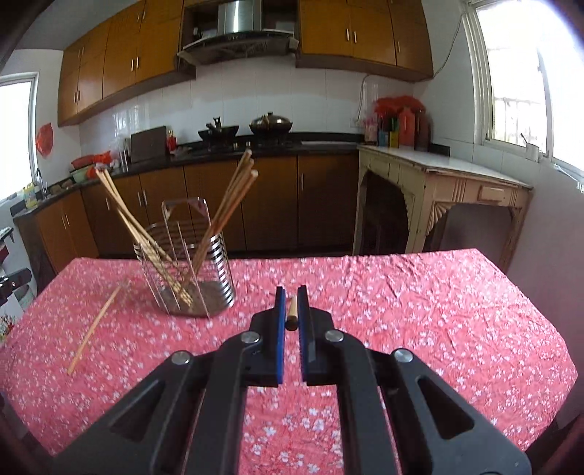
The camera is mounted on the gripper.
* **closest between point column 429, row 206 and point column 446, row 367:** point column 446, row 367
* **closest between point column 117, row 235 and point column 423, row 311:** point column 423, row 311
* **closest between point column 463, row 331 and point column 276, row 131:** point column 463, row 331
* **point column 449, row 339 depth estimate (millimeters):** 252
